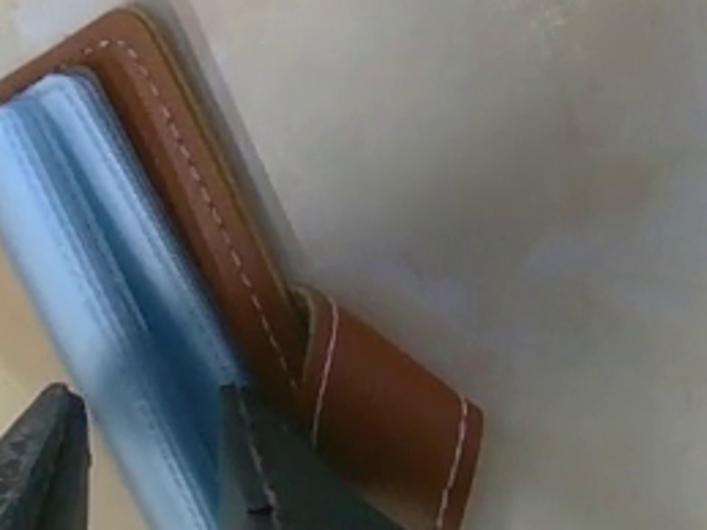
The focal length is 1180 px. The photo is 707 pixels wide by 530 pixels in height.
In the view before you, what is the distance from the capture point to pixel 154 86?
0.146 m

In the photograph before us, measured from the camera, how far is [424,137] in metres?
0.140

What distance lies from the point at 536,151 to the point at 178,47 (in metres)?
0.047

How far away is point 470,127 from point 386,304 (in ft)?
0.081

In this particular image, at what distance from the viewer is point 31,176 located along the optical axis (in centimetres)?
14.7

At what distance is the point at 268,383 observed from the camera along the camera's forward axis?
149 mm

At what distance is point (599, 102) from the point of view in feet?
0.430

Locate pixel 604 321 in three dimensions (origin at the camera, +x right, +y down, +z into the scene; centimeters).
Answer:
(2.7, 0.6, 13.8)

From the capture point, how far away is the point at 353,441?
0.472 ft

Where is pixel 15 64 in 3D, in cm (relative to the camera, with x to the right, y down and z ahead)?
(-4.7, -2.8, 15.9)

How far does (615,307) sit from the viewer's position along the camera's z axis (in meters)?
0.137

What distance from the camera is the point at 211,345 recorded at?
148 millimetres

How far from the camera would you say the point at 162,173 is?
0.484 ft

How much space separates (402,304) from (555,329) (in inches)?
0.73

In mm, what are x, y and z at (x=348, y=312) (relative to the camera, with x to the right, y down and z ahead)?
(-1, 6, 149)
